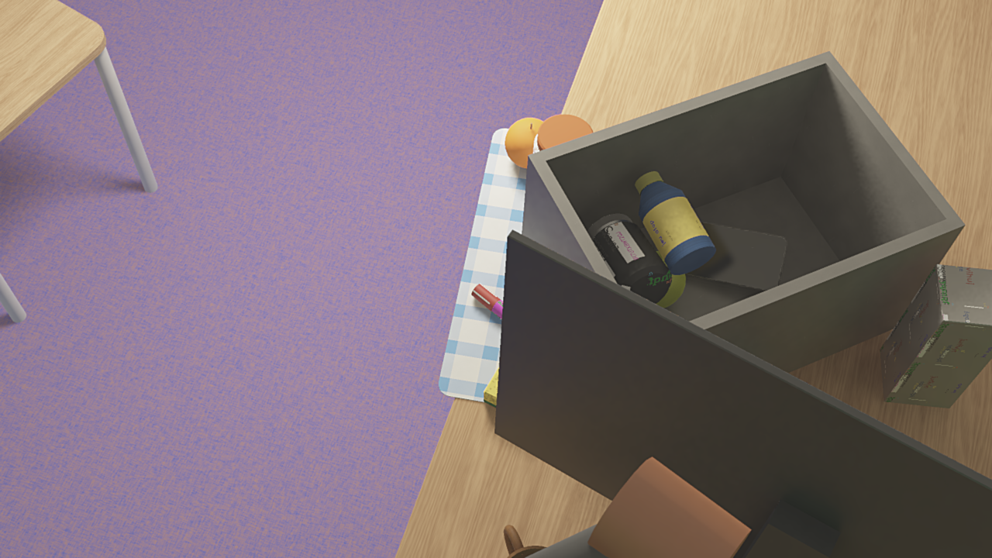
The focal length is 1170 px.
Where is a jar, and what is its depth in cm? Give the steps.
Position in the image: (631, 256)
Edge pixels: (601, 218), (660, 300)
Span in pixels = √((660 − 601)² + (300 − 218)²) = 101 px
True span ≈ 11.5 cm
Depth = focal length × true span ÷ span in pixels = 1170 × 11.5 ÷ 101 = 133.2 cm
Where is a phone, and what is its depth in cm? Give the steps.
Position in the image: (743, 257)
Edge pixels: (731, 283), (742, 229)
Span in pixels = √((742 − 731)² + (283 − 229)²) = 55 px
True span ≈ 6.7 cm
Depth = focal length × true span ÷ span in pixels = 1170 × 6.7 ÷ 55 = 142.5 cm
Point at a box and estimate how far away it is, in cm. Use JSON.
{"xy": [940, 339], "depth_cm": 121.5}
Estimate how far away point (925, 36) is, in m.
1.65
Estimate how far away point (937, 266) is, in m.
1.22
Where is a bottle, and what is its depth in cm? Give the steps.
Position in the image: (673, 225)
Edge pixels: (644, 174), (697, 267)
Span in pixels = √((697 − 644)² + (267 − 174)²) = 107 px
True span ≈ 12.1 cm
Depth = focal length × true span ÷ span in pixels = 1170 × 12.1 ÷ 107 = 132.3 cm
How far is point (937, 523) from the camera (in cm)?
88.2
